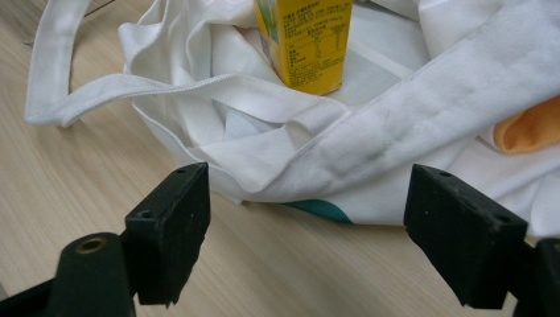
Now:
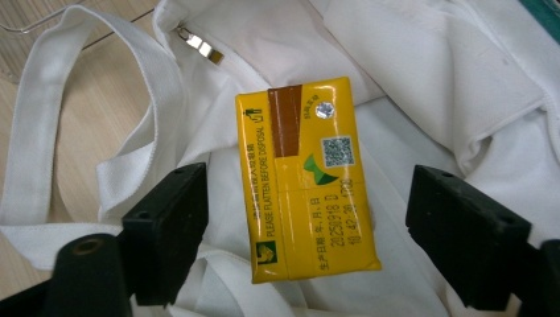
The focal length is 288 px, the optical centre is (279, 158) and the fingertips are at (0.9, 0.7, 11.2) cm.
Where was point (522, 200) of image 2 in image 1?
out of view
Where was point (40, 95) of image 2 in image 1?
[54, 43]
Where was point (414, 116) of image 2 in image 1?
out of view
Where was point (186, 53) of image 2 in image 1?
out of view
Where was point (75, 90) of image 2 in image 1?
[84, 43]
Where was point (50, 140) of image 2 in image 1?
[65, 77]
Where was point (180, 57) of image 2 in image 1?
out of view
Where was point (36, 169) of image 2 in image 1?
[53, 95]
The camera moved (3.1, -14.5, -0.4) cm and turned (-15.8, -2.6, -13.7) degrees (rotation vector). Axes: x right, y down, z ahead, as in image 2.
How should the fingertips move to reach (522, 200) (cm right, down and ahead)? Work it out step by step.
Same point in image 1: out of view, so can't triangulate
Estimated depth ≈ 15.4 cm
Right of the camera = (x − centre x) × depth / focal length = (522 − 279) × 15.4 / 288 = 13.0 cm
Down from the camera = (y − centre y) × depth / focal length = (200 − 158) × 15.4 / 288 = 2.2 cm
From the fingertips = (right, down, depth) − fingertips = (13.0, 2.2, 15.4) − (0.9, 0.7, 11.2) = (12.1, 1.5, 4.2) cm
Between the fingers? no
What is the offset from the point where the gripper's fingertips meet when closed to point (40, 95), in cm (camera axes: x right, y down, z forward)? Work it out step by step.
Same point in image 1: (54, 43)
Lens distortion: small
Without the rotation = (54, 43) rotated by (15.8, 2.6, 13.7) degrees = (81, -118)
Disparity in y = -118 − 95 = -213 px
Pixels from centre = -118 − 158 = -276 px
Depth = (focal length × move down − pixels from centre × move ahead) / disparity = (288 × (-14.5) − (-276) × (-0.4)) / (-213) = (-4176 − 110.4) / (-213) = -4286.4 / (-213) = 20.1 cm
Right of the camera ≈ -16.9 cm
Down from the camera ≈ -4.4 cm
From the fingertips = (right, down, depth) − fingertips = (-16.9, -4.4, 20.1) − (0.9, 0.7, 11.2) = (-17.8, -5.1, 8.9) cm
Between the fingers? no
